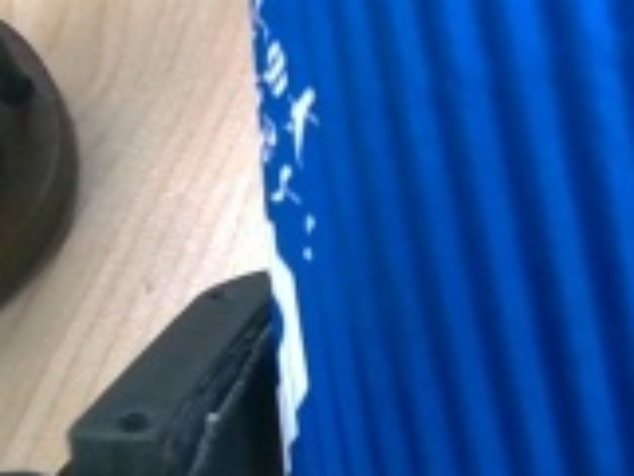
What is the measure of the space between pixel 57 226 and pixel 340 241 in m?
0.161

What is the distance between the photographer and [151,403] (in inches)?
2.93

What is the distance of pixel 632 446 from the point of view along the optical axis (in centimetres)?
5.2

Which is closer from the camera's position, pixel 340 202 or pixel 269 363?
pixel 340 202

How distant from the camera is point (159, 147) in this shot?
8.69 inches

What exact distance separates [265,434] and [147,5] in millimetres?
183

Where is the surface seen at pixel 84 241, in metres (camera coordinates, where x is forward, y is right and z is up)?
(0.208, -0.051, -0.001)

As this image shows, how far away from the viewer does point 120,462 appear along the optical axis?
0.069 meters

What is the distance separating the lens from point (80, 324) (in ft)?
0.645

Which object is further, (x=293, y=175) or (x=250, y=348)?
(x=250, y=348)

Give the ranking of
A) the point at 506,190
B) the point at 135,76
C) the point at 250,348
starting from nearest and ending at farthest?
the point at 506,190, the point at 250,348, the point at 135,76

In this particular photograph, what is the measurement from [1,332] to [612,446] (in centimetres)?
16.8

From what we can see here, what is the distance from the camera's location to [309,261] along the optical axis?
62mm

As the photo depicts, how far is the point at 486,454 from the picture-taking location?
0.056 meters

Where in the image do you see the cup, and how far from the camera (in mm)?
(588, 241), 49 mm

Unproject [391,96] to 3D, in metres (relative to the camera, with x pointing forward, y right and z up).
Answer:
(0.052, 0.005, 0.009)

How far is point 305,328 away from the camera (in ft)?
0.213

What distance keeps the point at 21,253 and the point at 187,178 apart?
0.130ft
